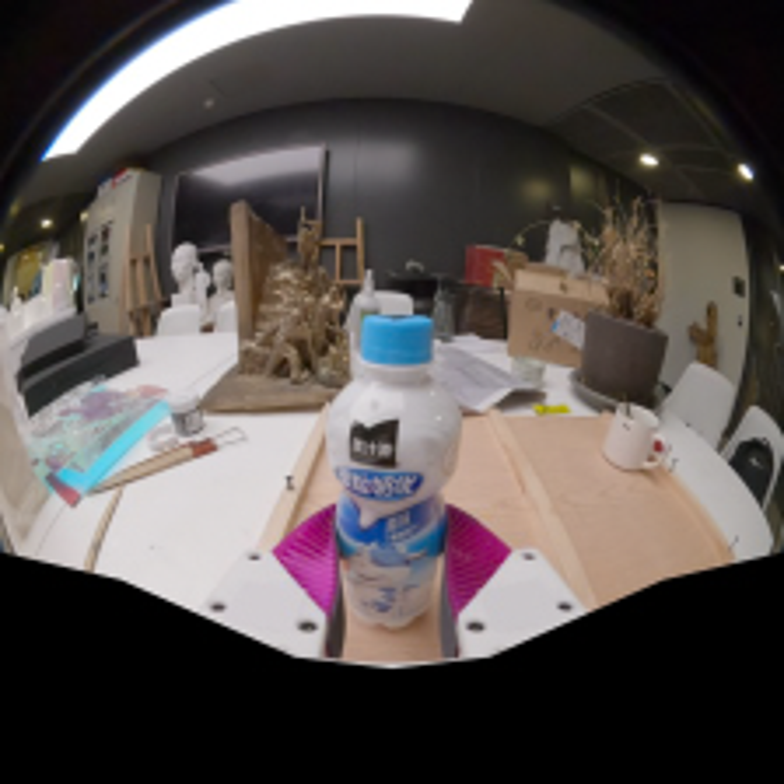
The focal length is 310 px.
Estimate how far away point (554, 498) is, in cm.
32.0
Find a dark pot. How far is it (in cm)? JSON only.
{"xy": [621, 362], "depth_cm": 49.7}
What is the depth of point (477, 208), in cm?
221.0
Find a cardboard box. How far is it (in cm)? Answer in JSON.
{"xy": [537, 299], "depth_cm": 81.3}
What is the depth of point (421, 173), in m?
2.07
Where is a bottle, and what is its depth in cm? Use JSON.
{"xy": [393, 435], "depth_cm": 9.8}
